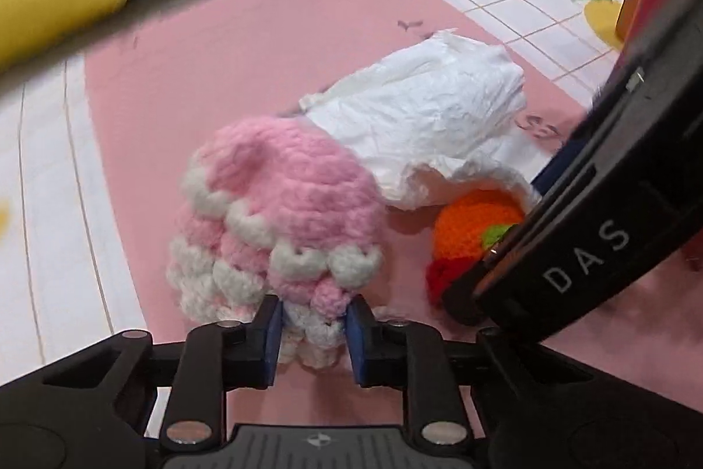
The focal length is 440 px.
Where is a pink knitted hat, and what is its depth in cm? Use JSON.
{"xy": [278, 215], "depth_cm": 13.3}
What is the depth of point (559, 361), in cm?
7.7
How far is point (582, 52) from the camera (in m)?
0.289
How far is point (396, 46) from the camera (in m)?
0.303
